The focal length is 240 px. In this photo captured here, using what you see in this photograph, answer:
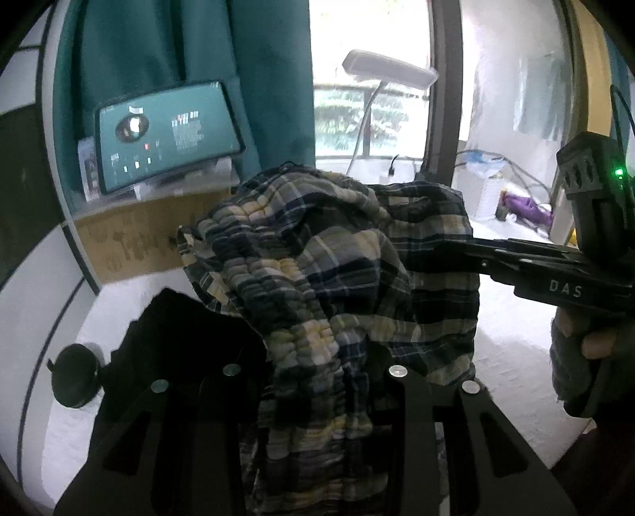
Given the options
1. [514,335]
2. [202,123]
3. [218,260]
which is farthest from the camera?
[202,123]

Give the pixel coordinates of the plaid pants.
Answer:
(318,278)

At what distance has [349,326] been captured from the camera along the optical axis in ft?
0.274

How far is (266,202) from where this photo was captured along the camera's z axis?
0.095 meters

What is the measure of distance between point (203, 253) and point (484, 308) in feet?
1.137

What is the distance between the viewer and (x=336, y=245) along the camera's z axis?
0.299 feet

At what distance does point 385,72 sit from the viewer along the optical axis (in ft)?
0.736

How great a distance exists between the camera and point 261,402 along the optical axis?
0.220 feet

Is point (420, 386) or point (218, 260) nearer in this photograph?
point (420, 386)

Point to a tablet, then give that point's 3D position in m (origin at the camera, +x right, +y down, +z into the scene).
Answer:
(167,135), at (-0.213, -0.184, 0.273)

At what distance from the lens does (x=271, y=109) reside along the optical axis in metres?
0.362

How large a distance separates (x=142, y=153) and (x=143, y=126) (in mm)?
49

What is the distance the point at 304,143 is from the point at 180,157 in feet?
0.712

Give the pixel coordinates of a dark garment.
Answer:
(167, 326)

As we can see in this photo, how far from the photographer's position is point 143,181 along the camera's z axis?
0.833 ft

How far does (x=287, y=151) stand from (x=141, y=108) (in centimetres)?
27.2

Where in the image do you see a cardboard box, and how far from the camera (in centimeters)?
(131, 246), 27.9 centimeters

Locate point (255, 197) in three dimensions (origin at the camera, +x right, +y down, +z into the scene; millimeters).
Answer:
(-24, -27, 98)

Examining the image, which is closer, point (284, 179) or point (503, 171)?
point (284, 179)

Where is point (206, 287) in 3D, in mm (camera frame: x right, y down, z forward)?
(-40, 9, 83)

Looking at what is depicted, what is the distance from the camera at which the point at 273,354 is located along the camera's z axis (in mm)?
71
